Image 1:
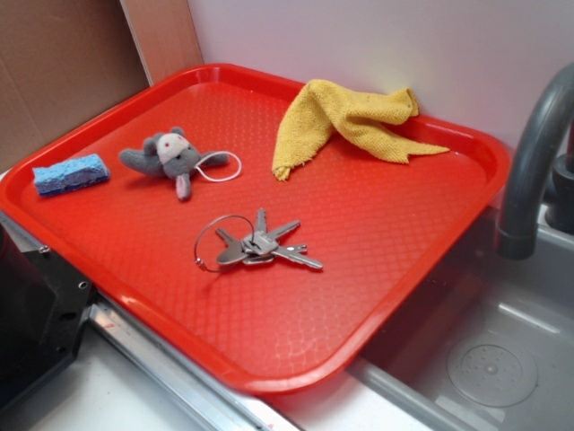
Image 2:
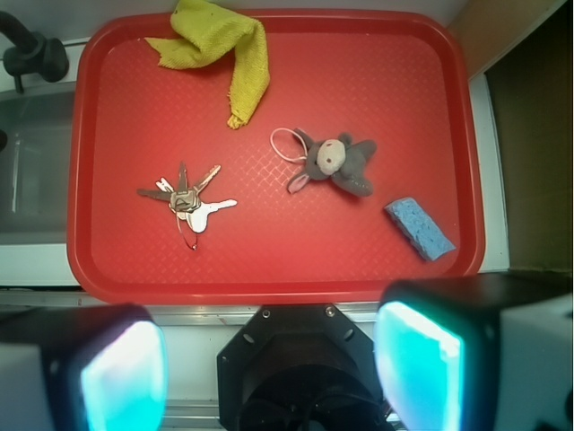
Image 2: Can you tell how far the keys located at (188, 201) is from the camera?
11.1 inches
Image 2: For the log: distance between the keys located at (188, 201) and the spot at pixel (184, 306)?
4.0 inches
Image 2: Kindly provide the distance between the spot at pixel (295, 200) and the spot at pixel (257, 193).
1.5 inches
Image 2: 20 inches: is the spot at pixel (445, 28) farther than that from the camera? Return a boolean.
false
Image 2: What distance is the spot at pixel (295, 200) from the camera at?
11.5 inches
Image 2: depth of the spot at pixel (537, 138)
10.3 inches
